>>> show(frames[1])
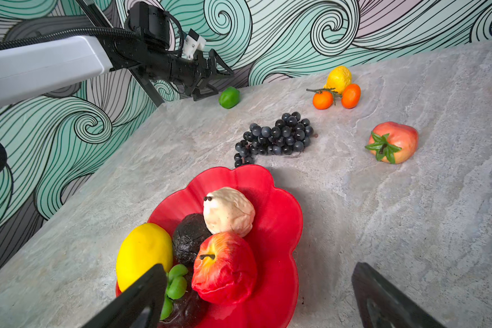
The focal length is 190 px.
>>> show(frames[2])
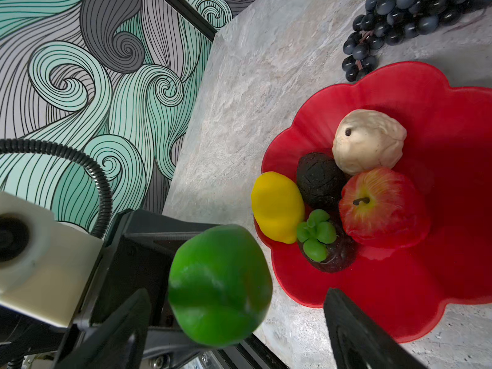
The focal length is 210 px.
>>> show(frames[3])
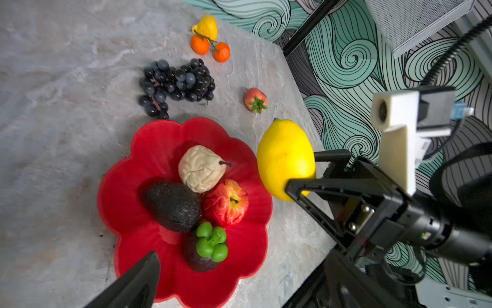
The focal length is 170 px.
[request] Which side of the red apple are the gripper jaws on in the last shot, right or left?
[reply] Right
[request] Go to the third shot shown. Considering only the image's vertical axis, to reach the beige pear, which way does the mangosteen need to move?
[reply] Up
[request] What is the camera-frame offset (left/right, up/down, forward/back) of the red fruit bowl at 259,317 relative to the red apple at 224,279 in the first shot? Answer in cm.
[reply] 3.6 cm to the right / 3.3 cm down / 0.3 cm back
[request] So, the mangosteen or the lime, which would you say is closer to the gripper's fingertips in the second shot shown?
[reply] The lime
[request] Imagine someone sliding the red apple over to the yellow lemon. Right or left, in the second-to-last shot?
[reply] Left
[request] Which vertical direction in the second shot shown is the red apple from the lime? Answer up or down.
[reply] Up
